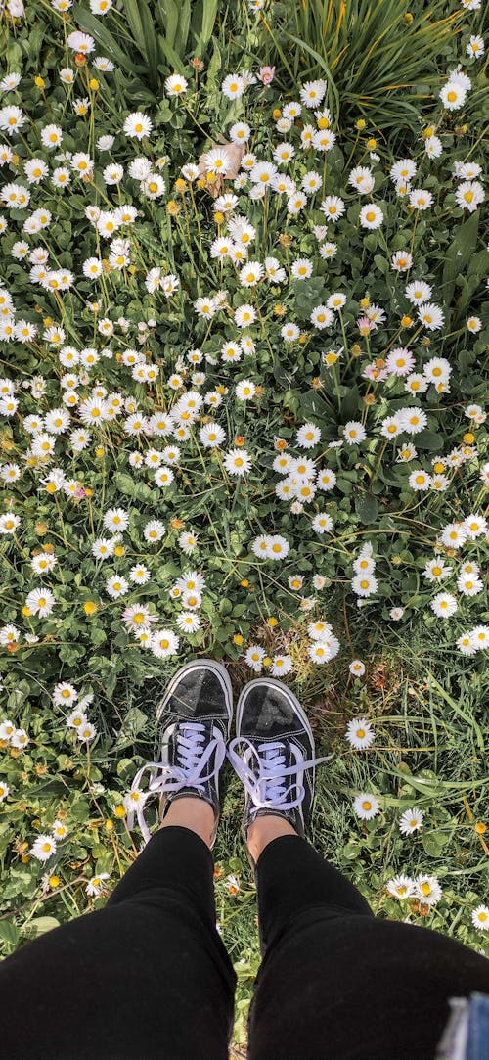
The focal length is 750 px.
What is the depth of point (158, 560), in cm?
95.8
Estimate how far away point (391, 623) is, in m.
0.97
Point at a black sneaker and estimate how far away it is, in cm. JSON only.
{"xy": [274, 754], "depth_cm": 97.6}
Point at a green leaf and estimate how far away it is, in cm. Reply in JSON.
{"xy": [460, 254], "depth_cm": 96.7}
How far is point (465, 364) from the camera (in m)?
0.94
